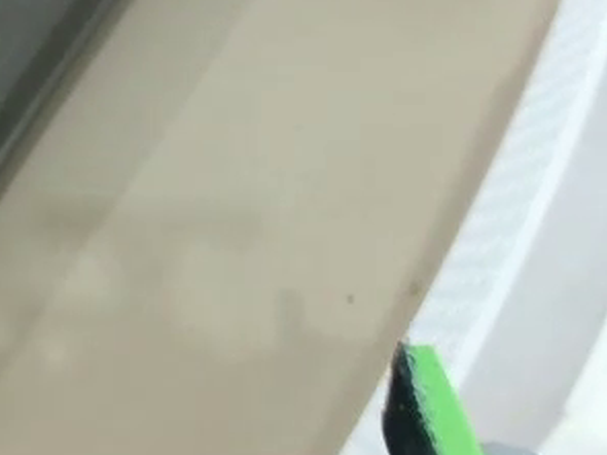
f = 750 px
The spot at [480, 390] sits 29.1 centimetres from the camera.
In the real scene, the spot at [480, 390] and the spot at [529, 21] are separated by 15.2 centimetres, point to point.
Going straight from the spot at [219, 237] to the spot at [313, 194] covers 3.9 centimetres.
